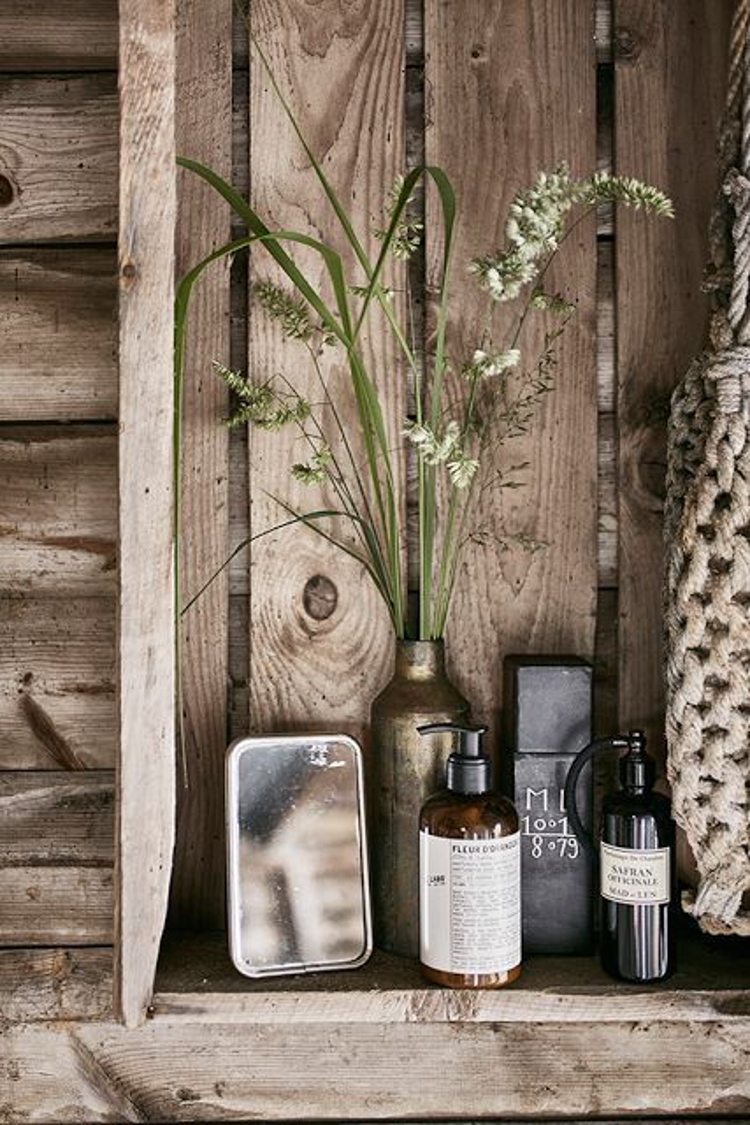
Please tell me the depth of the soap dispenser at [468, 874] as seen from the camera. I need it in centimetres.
~83.6 centimetres.
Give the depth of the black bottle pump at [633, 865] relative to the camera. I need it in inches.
~33.8 inches.
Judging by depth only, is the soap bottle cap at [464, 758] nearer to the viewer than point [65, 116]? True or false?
True.
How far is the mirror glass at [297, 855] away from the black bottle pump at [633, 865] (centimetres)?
~23.8 centimetres.
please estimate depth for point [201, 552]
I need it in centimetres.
~97.6 centimetres.
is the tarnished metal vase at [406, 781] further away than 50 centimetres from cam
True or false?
True.
